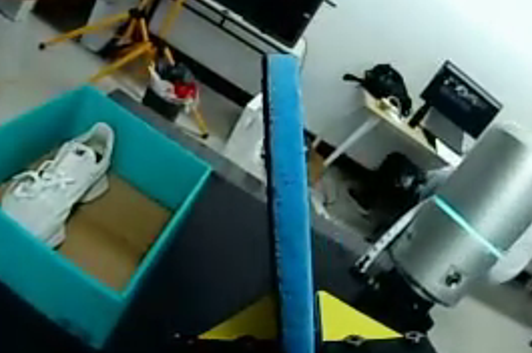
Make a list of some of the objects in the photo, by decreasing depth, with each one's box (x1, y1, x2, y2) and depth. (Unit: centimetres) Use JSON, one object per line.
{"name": "black computer monitor", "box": [422, 62, 502, 138], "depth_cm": 303.7}
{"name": "white sneaker", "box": [2, 122, 114, 247], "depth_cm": 52.8}

